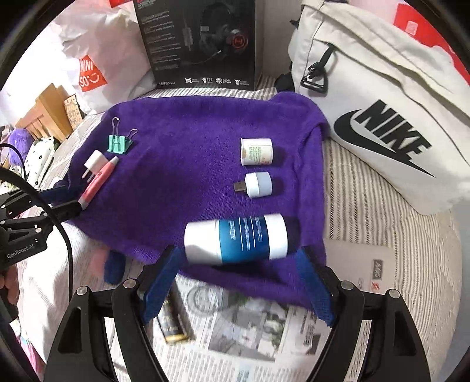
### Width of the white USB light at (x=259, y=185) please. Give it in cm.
2.4

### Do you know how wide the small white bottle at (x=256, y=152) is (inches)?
1.3

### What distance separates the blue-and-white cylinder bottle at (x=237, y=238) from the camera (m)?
0.125

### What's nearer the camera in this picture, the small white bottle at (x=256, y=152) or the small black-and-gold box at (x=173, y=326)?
small black-and-gold box

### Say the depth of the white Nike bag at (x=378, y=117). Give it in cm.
13.8

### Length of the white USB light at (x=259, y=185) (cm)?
3.6

